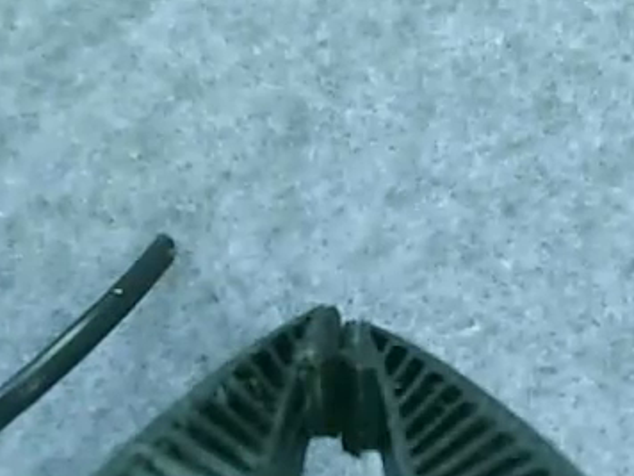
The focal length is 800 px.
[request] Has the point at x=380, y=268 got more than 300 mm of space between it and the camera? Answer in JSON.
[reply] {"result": false}
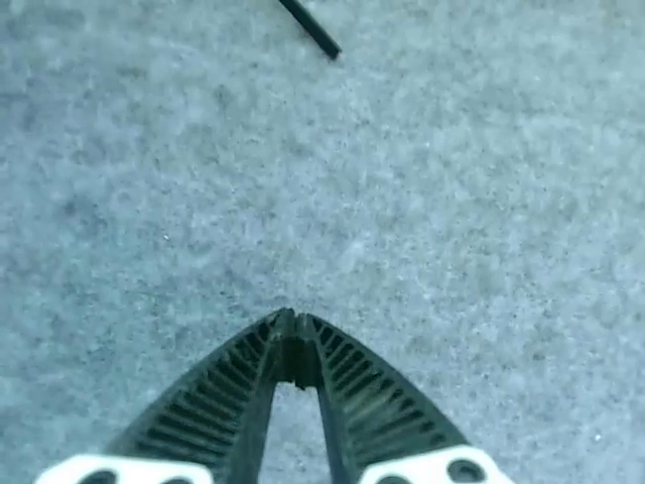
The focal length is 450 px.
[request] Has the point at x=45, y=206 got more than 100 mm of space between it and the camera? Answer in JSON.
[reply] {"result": true}
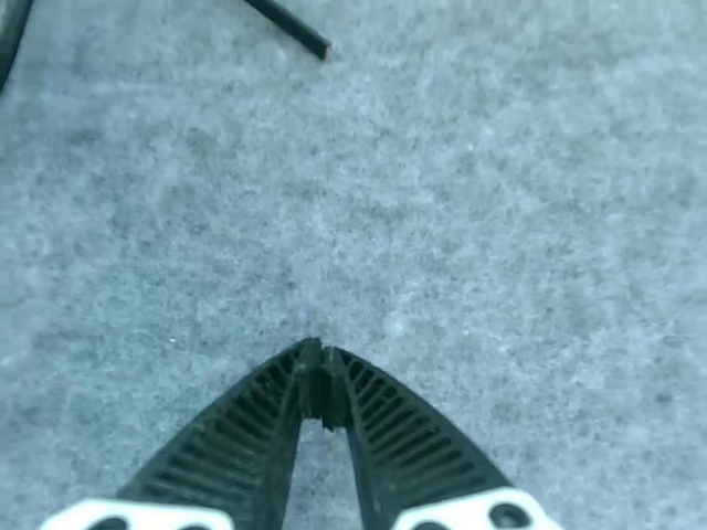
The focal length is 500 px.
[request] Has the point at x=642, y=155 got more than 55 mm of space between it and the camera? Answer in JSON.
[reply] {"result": true}
